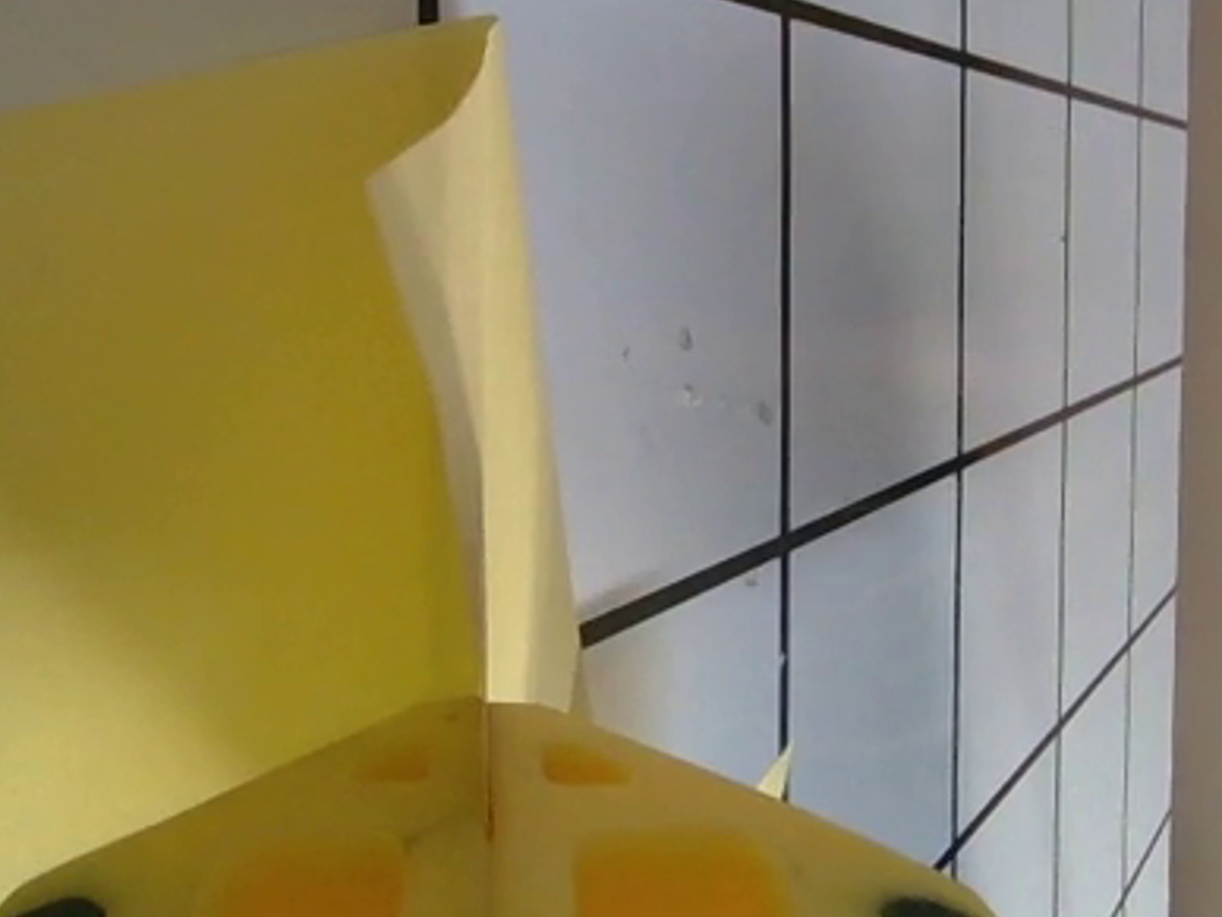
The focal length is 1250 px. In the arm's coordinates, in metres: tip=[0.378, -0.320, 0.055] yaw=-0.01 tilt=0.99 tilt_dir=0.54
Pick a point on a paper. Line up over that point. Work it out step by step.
Paper: pixel (70, 417)
Going straight down, the gripper lands at: (121, 664)
Gap right in the picture ≈ -0.005 m
Gap up in the picture ≈ 0.025 m
Picture right, in the arm's axes = (cos(yaw), sin(yaw)) = (cos(-0.01), sin(-0.01)) = (1.000, -0.010)
Picture up, in the arm's axes = (-sin(yaw), cos(yaw)) = (0.010, 1.000)
Move = gap right × picture right + gap up × picture up = -0.005 × (1.000, -0.010) + 0.025 × (0.010, 1.000) = (-0.005, 0.025) m
Target = tip + move = (0.378, -0.320) + (-0.005, 0.025) = (0.373, -0.295) m
Distance to move = √((-0.005)² + 0.025²) = 0.025 m
Lined up before the move (within 0.02 m)? 0.025 ≥ 0.02, so no
